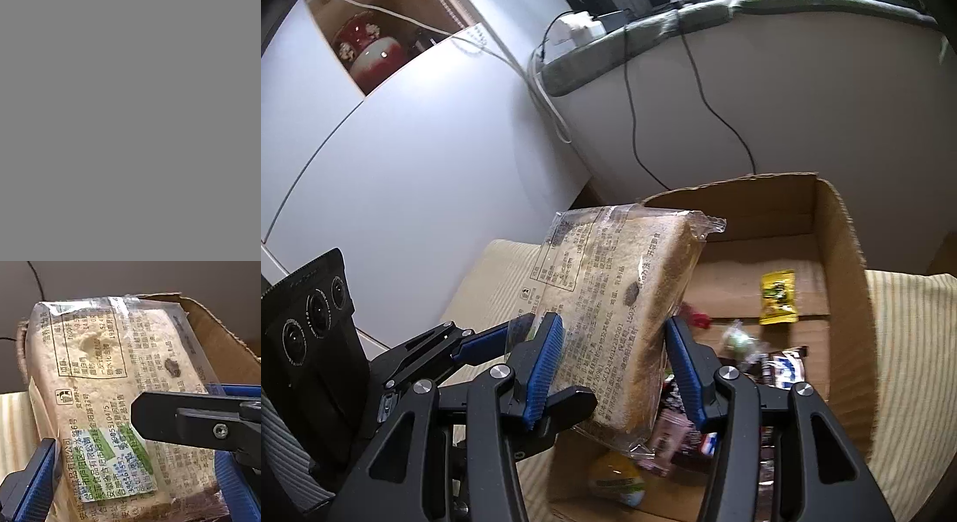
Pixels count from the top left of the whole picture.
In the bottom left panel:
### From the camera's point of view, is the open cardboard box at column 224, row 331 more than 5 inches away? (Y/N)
Y

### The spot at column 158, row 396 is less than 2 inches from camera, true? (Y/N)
N

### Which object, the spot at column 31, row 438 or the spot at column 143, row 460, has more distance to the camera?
spot at column 31, row 438

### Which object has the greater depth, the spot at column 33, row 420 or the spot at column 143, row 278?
spot at column 143, row 278

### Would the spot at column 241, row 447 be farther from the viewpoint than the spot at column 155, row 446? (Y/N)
N

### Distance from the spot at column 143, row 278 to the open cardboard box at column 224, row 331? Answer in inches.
13.5

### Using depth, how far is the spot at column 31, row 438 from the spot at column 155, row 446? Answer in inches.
5.5

